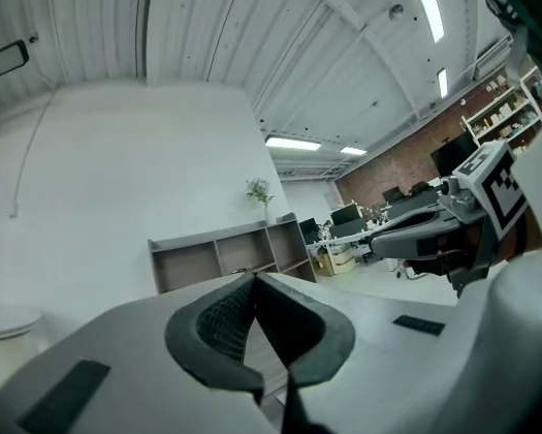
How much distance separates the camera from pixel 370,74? Around 1.78 m
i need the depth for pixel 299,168 Around 4.66 m
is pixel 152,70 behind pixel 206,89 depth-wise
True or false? False
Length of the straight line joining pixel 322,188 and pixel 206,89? Around 5.51 m
